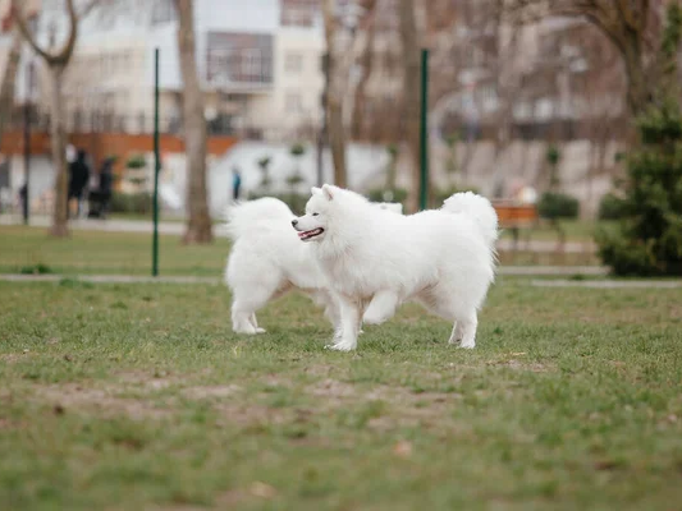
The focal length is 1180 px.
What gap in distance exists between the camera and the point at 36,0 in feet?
213

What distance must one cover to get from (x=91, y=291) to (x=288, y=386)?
26.1 feet

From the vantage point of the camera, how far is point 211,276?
17489 millimetres

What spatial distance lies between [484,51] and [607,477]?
49749mm

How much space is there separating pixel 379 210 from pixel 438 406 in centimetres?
309

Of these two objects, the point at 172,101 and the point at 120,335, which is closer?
the point at 120,335

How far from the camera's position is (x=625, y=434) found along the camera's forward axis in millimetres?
6177

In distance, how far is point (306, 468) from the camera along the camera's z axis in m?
5.37

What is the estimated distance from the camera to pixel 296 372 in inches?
306

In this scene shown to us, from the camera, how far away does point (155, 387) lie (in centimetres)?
720

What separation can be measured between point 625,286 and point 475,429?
10478 millimetres

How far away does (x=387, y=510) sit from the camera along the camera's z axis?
477 cm

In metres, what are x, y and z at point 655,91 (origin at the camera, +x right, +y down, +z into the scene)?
(5.10, -2.67, 19.09)

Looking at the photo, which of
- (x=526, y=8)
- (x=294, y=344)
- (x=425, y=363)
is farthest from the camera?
(x=526, y=8)

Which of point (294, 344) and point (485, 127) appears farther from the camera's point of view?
point (485, 127)

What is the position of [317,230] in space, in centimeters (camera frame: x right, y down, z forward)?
(-18, -20, 920)

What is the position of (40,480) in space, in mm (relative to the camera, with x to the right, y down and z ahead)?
(-1321, 992, 5160)

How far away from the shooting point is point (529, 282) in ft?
55.5

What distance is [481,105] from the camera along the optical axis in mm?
61389

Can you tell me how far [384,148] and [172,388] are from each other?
136ft

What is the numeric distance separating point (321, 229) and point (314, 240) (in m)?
0.18

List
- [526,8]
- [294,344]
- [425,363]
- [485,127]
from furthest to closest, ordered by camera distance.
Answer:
[485,127], [526,8], [294,344], [425,363]
